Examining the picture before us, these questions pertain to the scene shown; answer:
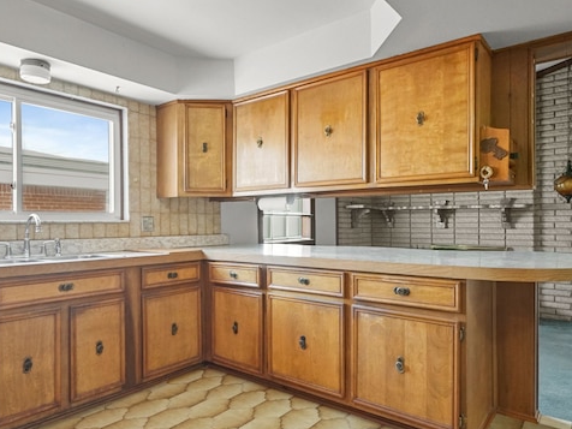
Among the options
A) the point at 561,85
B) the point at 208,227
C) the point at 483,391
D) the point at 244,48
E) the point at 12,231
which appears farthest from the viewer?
the point at 561,85

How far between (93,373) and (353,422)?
1.51m

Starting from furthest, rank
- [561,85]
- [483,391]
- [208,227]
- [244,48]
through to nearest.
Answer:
[561,85], [208,227], [244,48], [483,391]

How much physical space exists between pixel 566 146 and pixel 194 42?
454 centimetres

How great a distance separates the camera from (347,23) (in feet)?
8.94

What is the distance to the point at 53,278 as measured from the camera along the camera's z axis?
228cm

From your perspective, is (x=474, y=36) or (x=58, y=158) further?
(x=58, y=158)

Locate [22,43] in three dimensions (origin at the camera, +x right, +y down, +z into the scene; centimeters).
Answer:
(-147, -95, 238)

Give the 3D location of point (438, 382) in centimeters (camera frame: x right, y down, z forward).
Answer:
(73, 81, 206)

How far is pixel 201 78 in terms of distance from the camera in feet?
10.9

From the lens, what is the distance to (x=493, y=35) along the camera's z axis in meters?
2.33

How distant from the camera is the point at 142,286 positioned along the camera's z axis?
8.96 feet

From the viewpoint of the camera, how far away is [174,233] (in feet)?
11.8

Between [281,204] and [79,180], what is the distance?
1.56 meters

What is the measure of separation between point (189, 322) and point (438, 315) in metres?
1.72

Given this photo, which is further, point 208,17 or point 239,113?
point 239,113

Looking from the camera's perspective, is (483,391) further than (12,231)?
No

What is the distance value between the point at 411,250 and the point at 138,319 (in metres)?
1.89

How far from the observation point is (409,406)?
2.14m

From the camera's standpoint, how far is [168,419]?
2.31m

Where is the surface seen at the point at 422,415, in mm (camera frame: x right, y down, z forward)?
(671, 990, 2103)

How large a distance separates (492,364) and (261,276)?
1.44 metres

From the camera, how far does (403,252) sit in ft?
9.20
